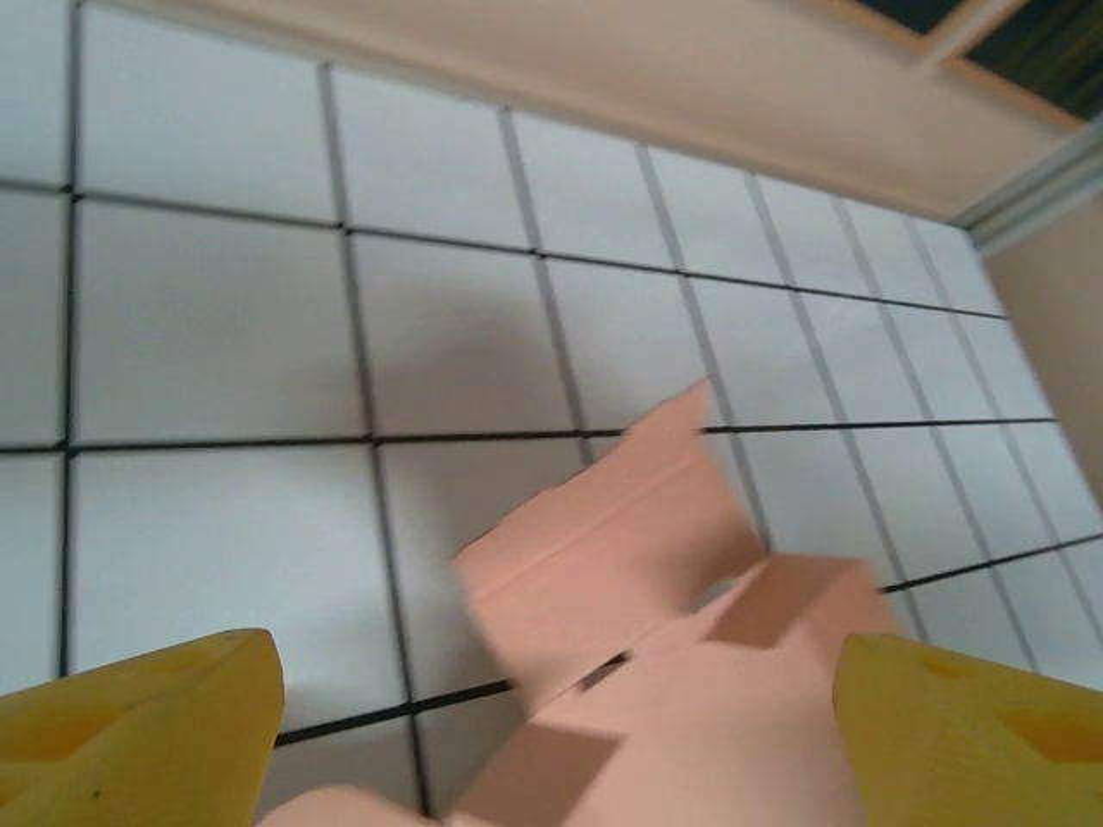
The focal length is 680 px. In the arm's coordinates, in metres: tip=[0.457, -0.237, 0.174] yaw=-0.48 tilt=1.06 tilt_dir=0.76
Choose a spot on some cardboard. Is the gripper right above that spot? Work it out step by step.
Cardboard: at (679, 710)
Where the gripper would land: (300, 736)
Offset right in the image ≈ 0.116 m
Offset up in the image ≈ 0.009 m
Image right, in the arm's axes = (cos(yaw), sin(yaw)) = (cos(-0.48), sin(-0.48)) = (0.887, -0.462)
Image up, in the arm's axes = (-sin(yaw), cos(yaw)) = (0.462, 0.887)
Move = offset right × image right + offset up × image up = 0.116 × (0.887, -0.462) + 0.009 × (0.462, 0.887) = (0.107, -0.046) m
Goal = tip + move = (0.457, -0.237) + (0.107, -0.046) = (0.564, -0.283) m
Distance to move = √(0.107² + (-0.046)²) = 0.116 m
Lined up (within 0.02 m)? 0.116 ≥ 0.02, so no
